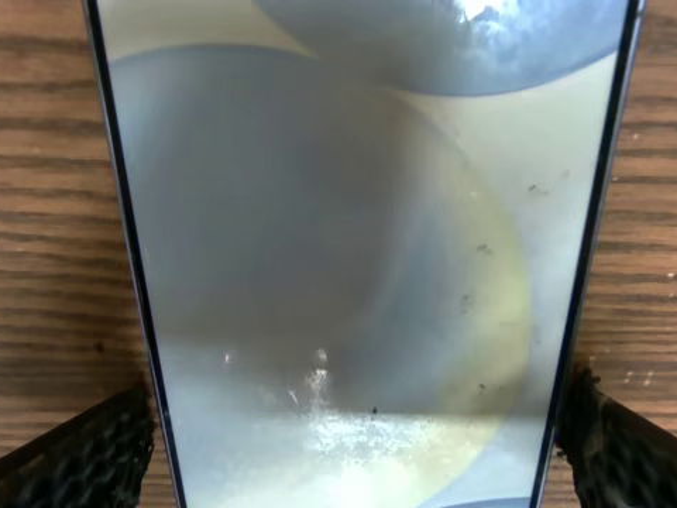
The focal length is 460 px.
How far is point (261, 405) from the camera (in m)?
0.091
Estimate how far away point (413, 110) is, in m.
0.071
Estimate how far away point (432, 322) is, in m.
0.085
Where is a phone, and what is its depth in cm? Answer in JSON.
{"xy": [361, 141], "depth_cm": 7.3}
